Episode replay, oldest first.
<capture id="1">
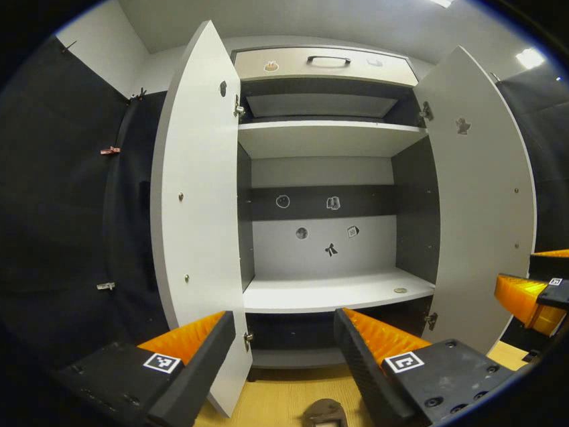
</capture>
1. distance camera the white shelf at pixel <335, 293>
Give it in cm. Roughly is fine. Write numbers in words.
Forty-eight centimetres
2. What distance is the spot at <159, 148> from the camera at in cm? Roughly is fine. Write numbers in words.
Eighteen centimetres
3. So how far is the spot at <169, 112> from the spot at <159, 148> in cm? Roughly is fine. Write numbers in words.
Five centimetres
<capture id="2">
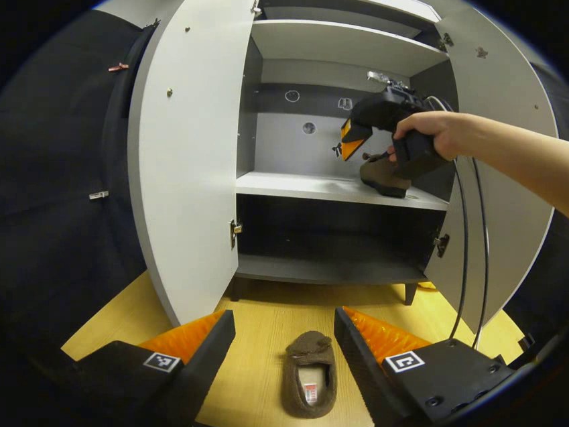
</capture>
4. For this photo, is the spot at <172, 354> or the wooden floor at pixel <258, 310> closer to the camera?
The spot at <172, 354>
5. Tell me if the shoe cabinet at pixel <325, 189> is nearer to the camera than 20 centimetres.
Nope
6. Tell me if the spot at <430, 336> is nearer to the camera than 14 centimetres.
Nope
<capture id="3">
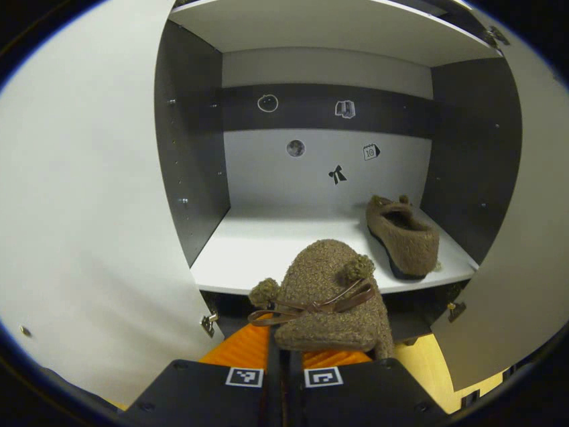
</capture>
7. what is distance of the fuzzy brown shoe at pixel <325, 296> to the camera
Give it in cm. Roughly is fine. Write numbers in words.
Twelve centimetres
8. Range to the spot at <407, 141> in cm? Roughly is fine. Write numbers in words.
Forty-one centimetres
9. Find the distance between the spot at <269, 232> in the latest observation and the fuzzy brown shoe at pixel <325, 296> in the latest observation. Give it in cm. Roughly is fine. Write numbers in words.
Twenty-eight centimetres
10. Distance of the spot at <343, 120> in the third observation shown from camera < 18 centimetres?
Nope
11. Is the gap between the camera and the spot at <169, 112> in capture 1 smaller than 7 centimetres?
Nope
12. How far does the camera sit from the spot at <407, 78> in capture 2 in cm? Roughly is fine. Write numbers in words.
Fifty centimetres
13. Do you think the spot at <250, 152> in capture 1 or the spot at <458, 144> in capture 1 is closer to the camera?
The spot at <458, 144> in capture 1
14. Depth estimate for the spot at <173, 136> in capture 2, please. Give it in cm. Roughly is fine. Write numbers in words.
Eighteen centimetres
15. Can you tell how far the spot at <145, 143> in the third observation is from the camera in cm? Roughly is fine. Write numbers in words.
Sixteen centimetres
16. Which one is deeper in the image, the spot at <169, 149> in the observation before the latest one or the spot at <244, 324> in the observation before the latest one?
The spot at <244, 324> in the observation before the latest one
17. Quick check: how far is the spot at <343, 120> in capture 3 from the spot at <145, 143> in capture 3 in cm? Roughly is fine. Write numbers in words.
Thirty-eight centimetres
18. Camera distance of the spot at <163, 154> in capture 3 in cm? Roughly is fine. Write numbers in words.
Twenty-two centimetres
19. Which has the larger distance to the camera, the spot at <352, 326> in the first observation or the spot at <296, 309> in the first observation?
The spot at <296, 309> in the first observation
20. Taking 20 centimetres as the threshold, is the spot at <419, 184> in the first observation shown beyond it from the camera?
Yep
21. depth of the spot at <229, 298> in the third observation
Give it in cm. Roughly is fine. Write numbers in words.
Forty-seven centimetres
